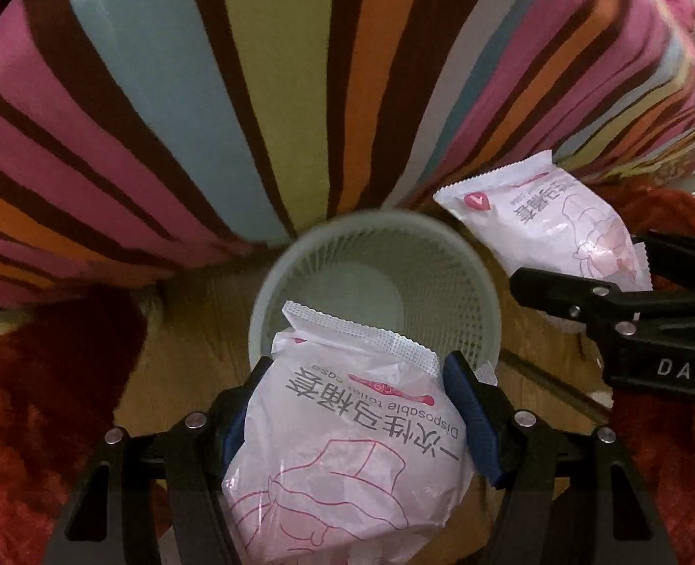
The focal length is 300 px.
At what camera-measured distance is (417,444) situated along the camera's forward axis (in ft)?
0.235

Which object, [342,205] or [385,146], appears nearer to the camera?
[385,146]

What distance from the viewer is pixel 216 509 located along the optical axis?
43mm

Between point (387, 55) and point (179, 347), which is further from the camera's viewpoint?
point (179, 347)

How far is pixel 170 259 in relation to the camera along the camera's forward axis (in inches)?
7.32

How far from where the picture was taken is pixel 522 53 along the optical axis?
0.079 meters

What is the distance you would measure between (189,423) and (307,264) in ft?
0.715

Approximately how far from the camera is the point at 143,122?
71 millimetres

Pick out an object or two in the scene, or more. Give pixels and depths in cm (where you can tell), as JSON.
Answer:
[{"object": "mesh bin", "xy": [478, 283]}, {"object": "wooden floor", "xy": [193, 342], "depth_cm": 45.6}, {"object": "red rug", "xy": [41, 386]}, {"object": "white packet", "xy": [346, 460], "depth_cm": 6.5}]

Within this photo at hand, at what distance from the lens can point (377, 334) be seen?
9.2 cm

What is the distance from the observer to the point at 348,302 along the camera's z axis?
34.6 centimetres

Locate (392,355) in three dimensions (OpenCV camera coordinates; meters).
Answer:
(0.013, 0.022, 0.088)

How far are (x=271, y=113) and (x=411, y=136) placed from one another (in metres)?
0.073

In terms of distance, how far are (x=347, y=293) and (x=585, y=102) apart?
298 mm

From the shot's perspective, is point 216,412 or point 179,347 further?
point 179,347

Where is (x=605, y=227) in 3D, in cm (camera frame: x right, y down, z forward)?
(11.2, -2.5, 9.5)

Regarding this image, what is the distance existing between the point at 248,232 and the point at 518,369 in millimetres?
604

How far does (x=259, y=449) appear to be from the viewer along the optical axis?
0.212 feet
